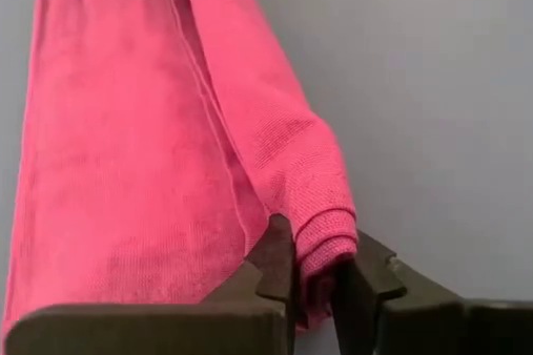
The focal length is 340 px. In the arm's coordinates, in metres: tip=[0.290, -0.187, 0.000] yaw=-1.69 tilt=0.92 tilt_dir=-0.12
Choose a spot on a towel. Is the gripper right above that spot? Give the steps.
Towel: pixel (114, 194)
Going straight down, the gripper lands at: (305, 236)
Offset right in the picture ~ -0.074 m
Offset up in the picture ~ 0.023 m
Picture right, in the arm's axes = (cos(yaw), sin(yaw)) = (cos(-1.69), sin(-1.69)) = (-0.119, -0.993)
Picture up, in the arm's axes = (-sin(yaw), cos(yaw)) = (0.993, -0.119)
Move = offset right * picture right + offset up * picture up = -0.074 * (-0.119, -0.993) + 0.023 * (0.993, -0.119) = (0.032, 0.071) m
New position = tip + move = (0.290, -0.187) + (0.032, 0.071) = (0.322, -0.116) m
Length of the move = sqrt(0.032**2 + 0.071**2) = 0.078 m
Lined up (within 0.02 m)? 0.078 >= 0.02, so no
